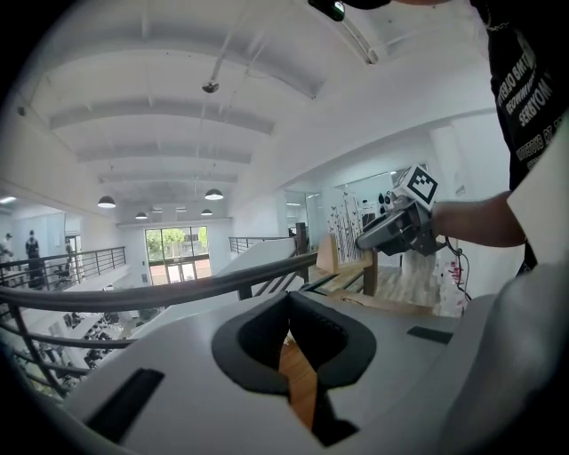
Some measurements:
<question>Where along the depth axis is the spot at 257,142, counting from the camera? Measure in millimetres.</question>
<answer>3558 mm</answer>
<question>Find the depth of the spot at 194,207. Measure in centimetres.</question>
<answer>538.4 cm</answer>
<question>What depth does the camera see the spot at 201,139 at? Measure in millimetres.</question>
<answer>2901 mm</answer>
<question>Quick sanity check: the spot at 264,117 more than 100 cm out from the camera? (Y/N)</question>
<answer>Y</answer>
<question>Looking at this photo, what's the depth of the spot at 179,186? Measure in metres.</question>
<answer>4.703 m</answer>
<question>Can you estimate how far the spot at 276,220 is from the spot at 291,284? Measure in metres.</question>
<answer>1.732 m</answer>
